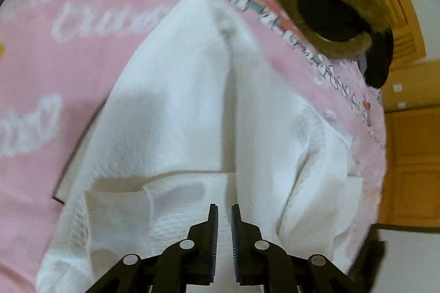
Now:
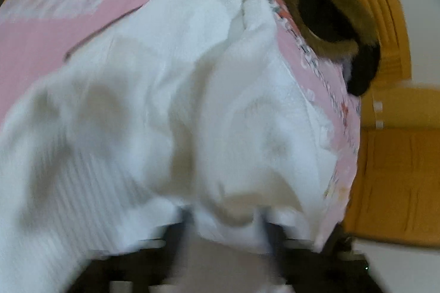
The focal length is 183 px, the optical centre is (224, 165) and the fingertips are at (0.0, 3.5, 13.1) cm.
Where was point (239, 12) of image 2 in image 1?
[229, 61]
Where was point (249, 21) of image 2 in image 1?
[240, 69]
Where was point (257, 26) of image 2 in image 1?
[251, 71]
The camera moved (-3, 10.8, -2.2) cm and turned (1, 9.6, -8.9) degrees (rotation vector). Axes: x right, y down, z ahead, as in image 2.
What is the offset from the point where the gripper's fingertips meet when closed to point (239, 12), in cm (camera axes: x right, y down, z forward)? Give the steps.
In image 1: (229, 61)
Lens distortion: too large to triangulate
Depth by eye ≈ 18.3 cm
Right of the camera ≈ 2.0 cm
Down from the camera ≈ -20.9 cm
From the fingertips = (right, down, depth) - fingertips = (2.0, -20.9, 18.3) - (0.0, 3.5, 13.1) = (2.0, -24.4, 5.2) cm
Between the fingers? no
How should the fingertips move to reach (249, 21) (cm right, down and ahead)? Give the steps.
In image 1: (240, 69)
Lens distortion: too large to triangulate
Depth by eye ≈ 19.1 cm
Right of the camera ≈ 3.4 cm
Down from the camera ≈ -19.7 cm
From the fingertips = (right, down, depth) - fingertips = (3.4, -19.7, 19.1) - (0.0, 3.5, 13.1) = (3.4, -23.2, 6.0) cm
Between the fingers? no
